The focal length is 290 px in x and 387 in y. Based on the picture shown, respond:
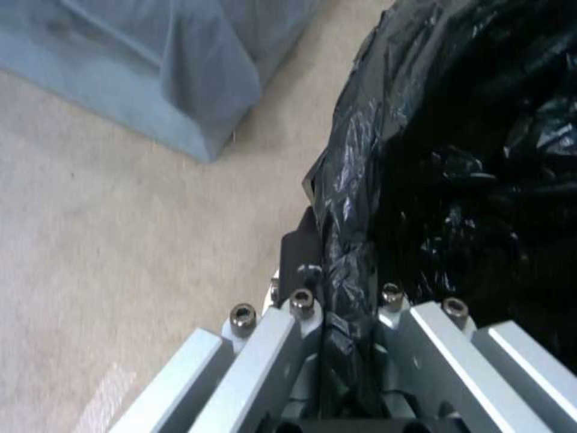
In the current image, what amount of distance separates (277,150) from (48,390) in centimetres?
51.9

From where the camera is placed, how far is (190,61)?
0.465 metres

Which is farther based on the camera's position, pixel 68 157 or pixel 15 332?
pixel 68 157

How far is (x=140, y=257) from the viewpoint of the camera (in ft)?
1.814

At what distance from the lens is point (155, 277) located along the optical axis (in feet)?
1.739

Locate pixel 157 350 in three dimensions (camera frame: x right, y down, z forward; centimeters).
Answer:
(-21.4, 15.4, 46.7)

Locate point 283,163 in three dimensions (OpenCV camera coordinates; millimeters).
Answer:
(-16, -97, 652)

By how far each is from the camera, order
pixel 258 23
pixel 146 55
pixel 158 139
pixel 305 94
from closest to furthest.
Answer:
pixel 146 55
pixel 258 23
pixel 158 139
pixel 305 94

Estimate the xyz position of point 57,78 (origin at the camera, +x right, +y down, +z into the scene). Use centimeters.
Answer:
(-59.2, -27.3, 73.1)

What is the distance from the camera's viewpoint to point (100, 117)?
2.444ft

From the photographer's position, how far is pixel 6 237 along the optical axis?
1.925 ft

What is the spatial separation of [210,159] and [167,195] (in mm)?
108

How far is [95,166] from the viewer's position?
2.200ft

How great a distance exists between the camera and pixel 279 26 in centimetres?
64.6

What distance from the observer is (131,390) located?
0.439 m

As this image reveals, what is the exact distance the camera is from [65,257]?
0.561 metres

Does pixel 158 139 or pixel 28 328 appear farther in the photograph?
pixel 158 139

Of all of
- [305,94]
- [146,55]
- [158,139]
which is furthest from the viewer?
[305,94]

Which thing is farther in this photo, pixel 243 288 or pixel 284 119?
pixel 284 119

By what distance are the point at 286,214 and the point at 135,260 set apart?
29.4cm

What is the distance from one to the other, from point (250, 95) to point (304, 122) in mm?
216

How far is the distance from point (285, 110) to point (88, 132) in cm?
49.2

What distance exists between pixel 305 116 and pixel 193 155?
0.274 metres
